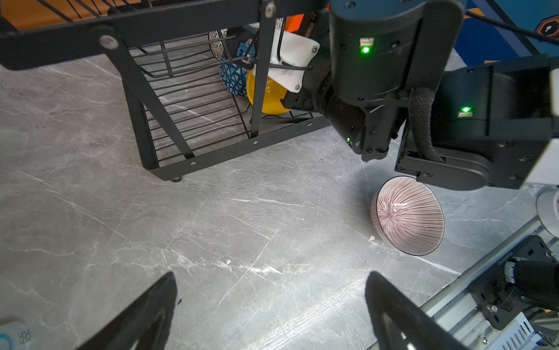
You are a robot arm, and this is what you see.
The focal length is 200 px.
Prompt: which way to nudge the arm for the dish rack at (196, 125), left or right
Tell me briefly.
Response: From what I can see, left.

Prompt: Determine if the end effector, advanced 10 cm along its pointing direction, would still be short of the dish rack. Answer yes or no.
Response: Yes

